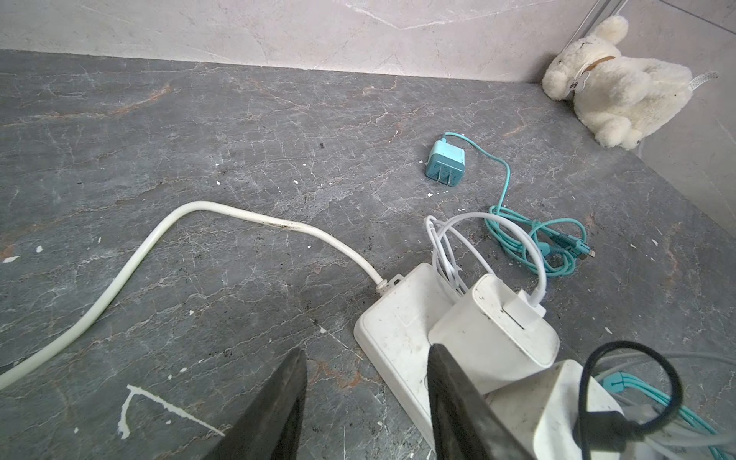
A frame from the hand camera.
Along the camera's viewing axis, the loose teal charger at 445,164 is 30.2 centimeters out.
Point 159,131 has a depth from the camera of 27.0 centimeters.
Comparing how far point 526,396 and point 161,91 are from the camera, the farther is point 161,91.
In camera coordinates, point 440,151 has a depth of 31.3 centimeters.
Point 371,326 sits 17.8 centimeters from the camera.
